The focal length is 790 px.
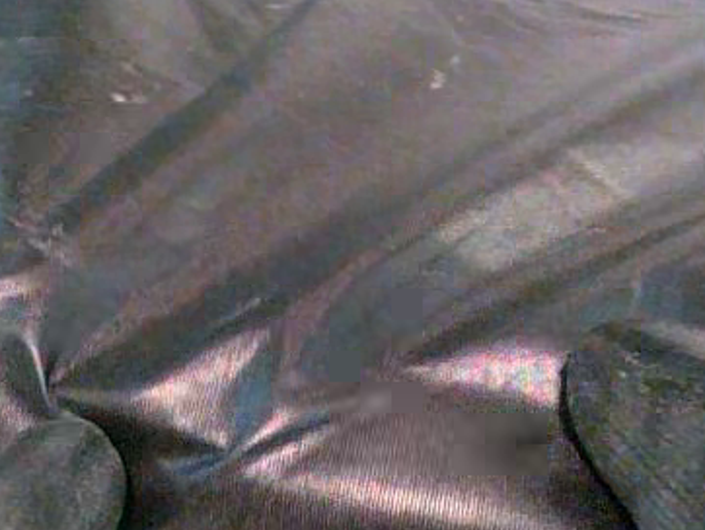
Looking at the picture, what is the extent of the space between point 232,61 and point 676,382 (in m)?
0.10

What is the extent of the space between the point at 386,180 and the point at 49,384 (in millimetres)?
60

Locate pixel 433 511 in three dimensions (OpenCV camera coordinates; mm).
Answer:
(10, 31, 98)

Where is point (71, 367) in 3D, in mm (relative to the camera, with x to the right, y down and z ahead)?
(-38, 14, 101)

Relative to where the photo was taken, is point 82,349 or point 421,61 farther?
point 421,61

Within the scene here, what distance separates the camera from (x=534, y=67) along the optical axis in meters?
0.15

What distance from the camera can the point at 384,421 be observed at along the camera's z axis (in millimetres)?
104

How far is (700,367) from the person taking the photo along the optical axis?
8.4 cm

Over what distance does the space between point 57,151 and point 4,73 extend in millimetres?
26

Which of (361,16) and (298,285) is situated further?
(361,16)

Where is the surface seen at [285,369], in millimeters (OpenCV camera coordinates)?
(-9, 14, 107)

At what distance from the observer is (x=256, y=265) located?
11.6 centimetres

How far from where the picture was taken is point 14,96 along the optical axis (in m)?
0.14

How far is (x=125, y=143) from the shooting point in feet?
0.42

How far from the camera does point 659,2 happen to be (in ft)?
0.56

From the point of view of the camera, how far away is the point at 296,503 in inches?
3.88

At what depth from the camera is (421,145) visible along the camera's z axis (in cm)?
13.3

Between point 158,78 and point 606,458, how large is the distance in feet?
0.32

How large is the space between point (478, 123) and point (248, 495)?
7.5cm
